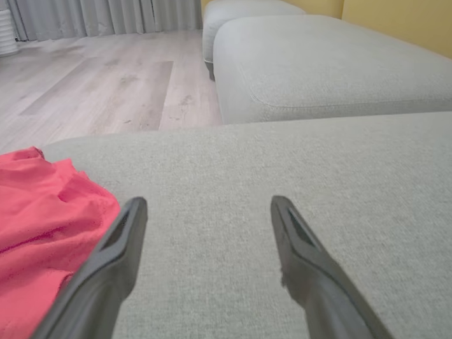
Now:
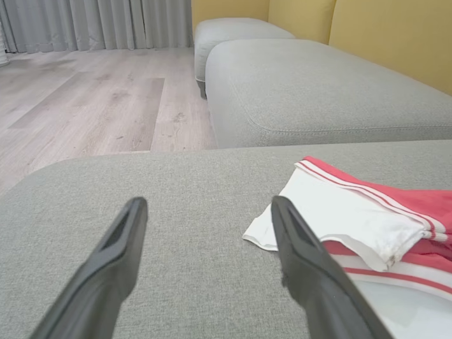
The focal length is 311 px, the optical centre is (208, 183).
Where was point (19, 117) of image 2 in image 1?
[29, 104]
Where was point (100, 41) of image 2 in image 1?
[109, 26]
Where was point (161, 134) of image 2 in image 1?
[169, 117]
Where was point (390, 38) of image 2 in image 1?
[406, 8]
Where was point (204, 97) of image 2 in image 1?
[212, 79]
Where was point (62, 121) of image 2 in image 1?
[71, 107]
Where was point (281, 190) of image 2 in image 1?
[277, 163]
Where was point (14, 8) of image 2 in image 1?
out of view
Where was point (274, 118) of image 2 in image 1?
[279, 94]
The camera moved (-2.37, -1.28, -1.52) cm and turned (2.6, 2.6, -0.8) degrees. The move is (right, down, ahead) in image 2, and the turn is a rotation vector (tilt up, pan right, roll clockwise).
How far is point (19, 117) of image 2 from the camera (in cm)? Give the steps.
In image 1: (29, 104)
Lens distortion: small
Without the rotation = (29, 104) rotated by (-2.6, -2.6, 0.8) degrees = (13, 114)
Parallax in x = 13 − 19 = -6 px, too small to triangulate
Estimated depth ≈ 165.2 cm
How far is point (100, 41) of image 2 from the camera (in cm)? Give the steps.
In image 1: (109, 26)
Lens distortion: small
Without the rotation = (109, 26) rotated by (-2.6, -2.6, 0.8) degrees = (98, 40)
Parallax in x = 98 − 100 = -2 px, too small to triangulate
Estimated depth ≈ 340.8 cm
